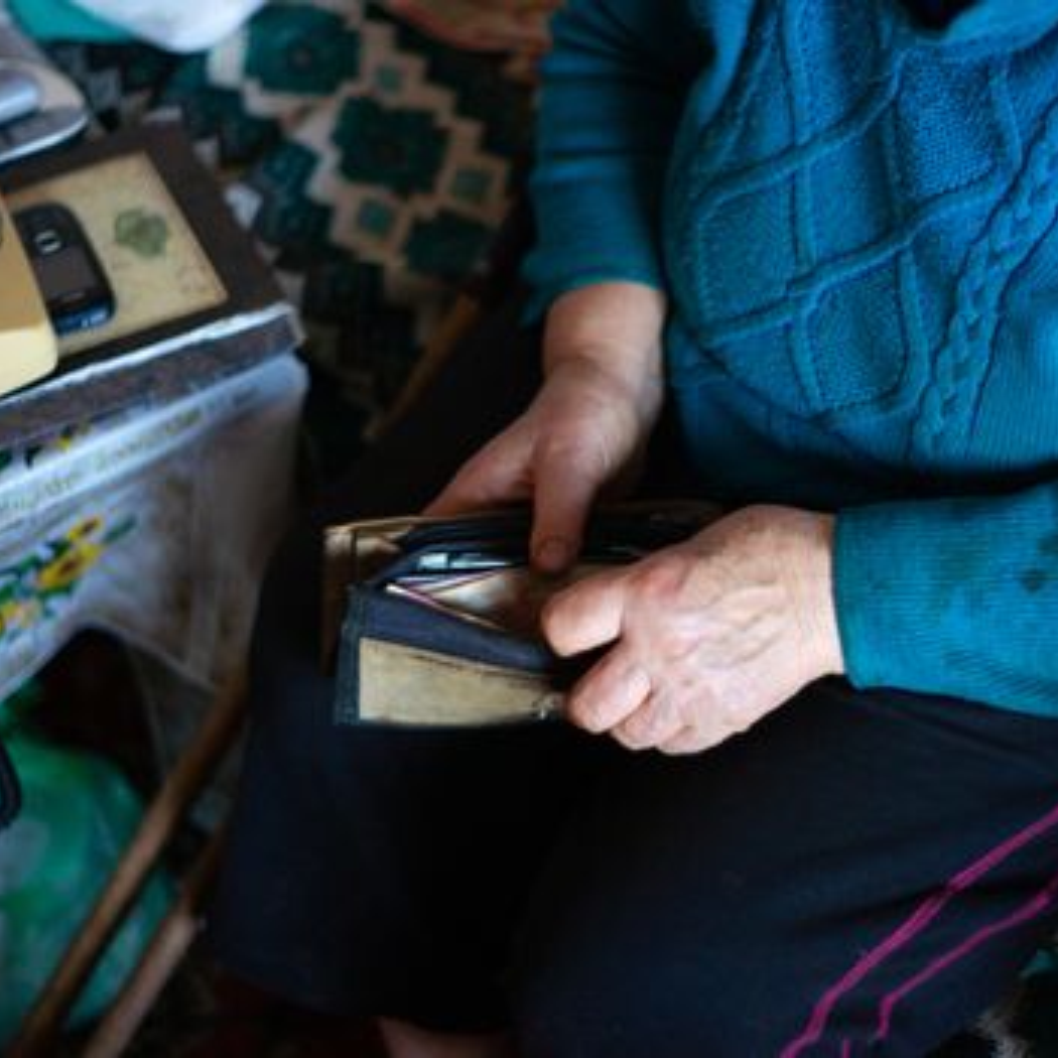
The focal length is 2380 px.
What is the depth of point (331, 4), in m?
1.308
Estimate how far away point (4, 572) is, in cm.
110.8
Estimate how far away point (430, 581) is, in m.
0.966
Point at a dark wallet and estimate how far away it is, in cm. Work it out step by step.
Pixel: (464, 612)
Opposite edges: (324, 660), (714, 515)
Apparent size = sqrt((714 - 324)^2 + (660 - 515)^2) = 416 px
Actual size: about 17.0 cm
Distance from the camera = focal length * actual size / apparent size = 2380 * 17.0 / 416 = 97.3 cm
